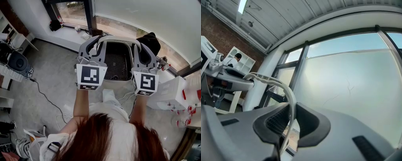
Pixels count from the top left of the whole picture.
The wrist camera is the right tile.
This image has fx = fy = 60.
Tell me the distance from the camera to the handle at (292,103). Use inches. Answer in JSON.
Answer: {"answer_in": 3.9}
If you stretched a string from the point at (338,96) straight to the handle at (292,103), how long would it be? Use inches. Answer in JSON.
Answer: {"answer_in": 28.1}
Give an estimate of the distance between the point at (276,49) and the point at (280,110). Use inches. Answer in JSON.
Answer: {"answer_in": 86.0}
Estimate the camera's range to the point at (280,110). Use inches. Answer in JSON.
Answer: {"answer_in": 3.0}
